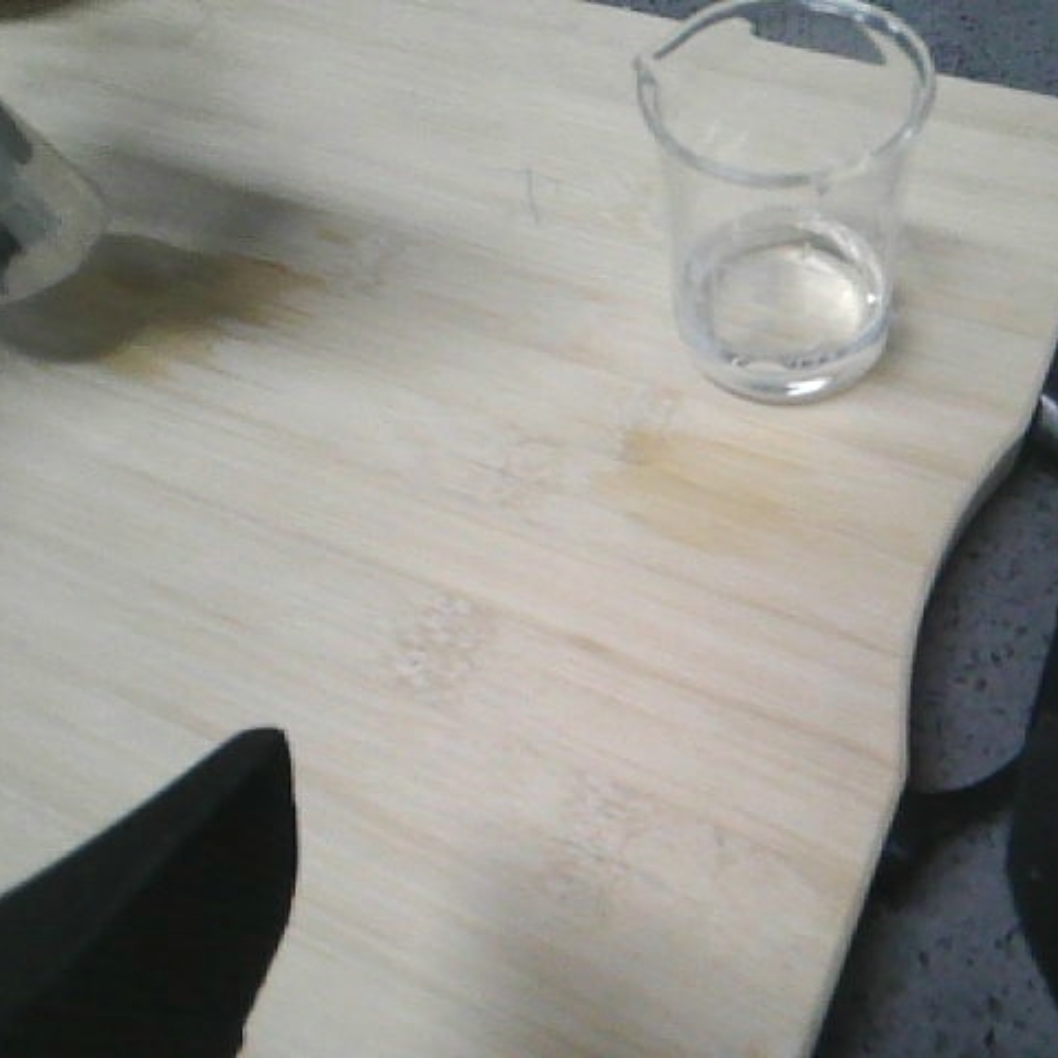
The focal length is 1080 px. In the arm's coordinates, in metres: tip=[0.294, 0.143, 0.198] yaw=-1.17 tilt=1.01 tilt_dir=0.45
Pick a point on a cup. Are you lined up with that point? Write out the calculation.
Cup: pixel (776, 181)
Where the gripper would land if it went straight down: (711, 946)
Offset right in the picture: about 0.019 m
Offset up in the picture: about 0.099 m
Picture right, in the arm's axes = (cos(yaw), sin(yaw)) = (cos(-1.17), sin(-1.17)) = (0.390, -0.921)
Picture up, in the arm's axes = (-sin(yaw), cos(yaw)) = (0.921, 0.390)
Move = offset right * picture right + offset up * picture up = 0.019 * (0.390, -0.921) + 0.099 * (0.921, 0.390) = (0.099, 0.021) m
Target = tip + move = (0.294, 0.143) + (0.099, 0.021) = (0.393, 0.164) m
Distance to move = sqrt(0.099^2 + 0.021^2) = 0.101 m
Lined up (within 0.02 m)? 0.101 >= 0.02, so no
